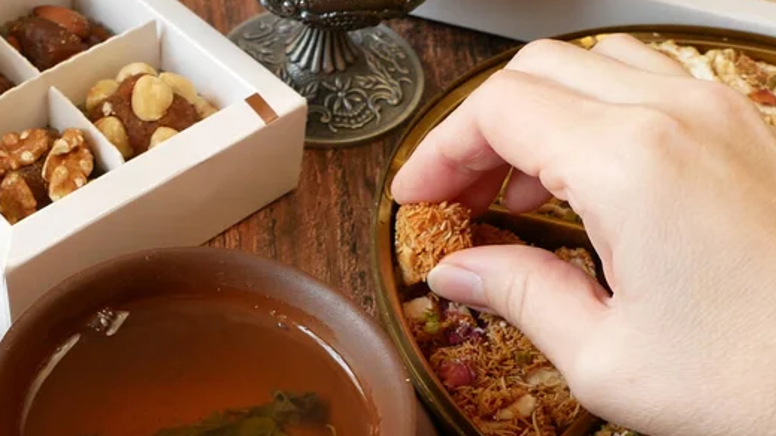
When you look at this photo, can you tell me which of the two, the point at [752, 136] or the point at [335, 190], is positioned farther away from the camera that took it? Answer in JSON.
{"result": "point at [335, 190]"}

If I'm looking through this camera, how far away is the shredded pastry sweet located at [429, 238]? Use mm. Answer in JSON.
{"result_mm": 446}

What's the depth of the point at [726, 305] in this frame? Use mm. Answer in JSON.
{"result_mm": 374}

